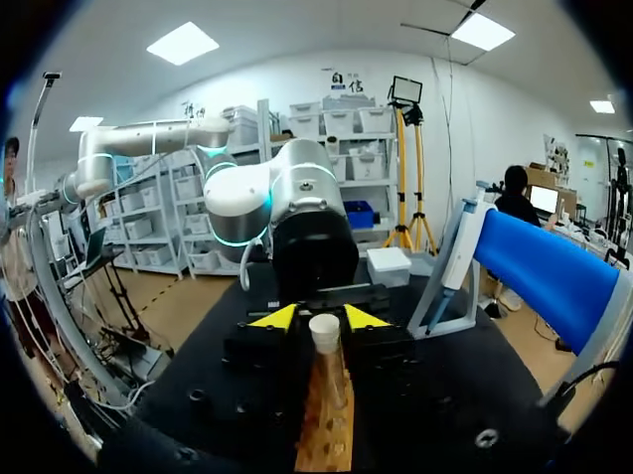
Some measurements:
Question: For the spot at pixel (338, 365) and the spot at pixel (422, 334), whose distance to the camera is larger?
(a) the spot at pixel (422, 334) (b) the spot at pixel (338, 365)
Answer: a

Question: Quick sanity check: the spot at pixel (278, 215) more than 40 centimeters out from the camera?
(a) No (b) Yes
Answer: a

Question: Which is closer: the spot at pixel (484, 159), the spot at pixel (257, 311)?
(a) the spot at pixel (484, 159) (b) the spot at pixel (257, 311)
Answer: b

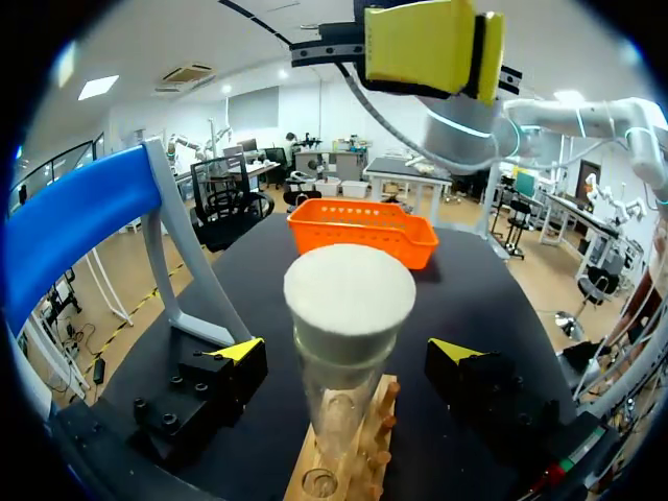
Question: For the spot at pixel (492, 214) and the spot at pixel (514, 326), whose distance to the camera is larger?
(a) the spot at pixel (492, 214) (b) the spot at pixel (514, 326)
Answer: a

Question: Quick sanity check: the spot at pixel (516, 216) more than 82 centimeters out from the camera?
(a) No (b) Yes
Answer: b

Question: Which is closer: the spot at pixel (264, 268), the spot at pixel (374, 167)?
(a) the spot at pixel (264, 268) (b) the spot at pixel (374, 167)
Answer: a

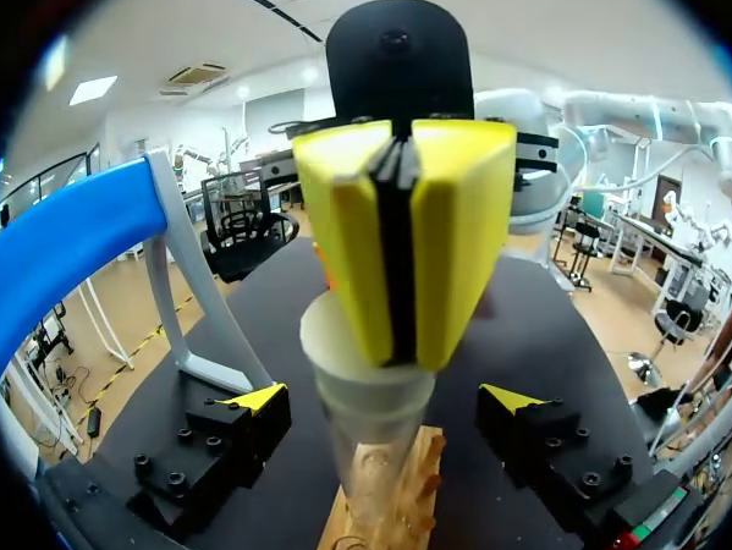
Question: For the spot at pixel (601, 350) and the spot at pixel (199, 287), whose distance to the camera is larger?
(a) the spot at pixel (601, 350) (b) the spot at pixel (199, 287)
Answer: a

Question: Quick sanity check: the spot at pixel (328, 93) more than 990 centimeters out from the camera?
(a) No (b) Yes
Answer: a

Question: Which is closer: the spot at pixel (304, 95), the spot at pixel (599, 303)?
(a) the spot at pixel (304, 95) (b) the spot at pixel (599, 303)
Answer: b

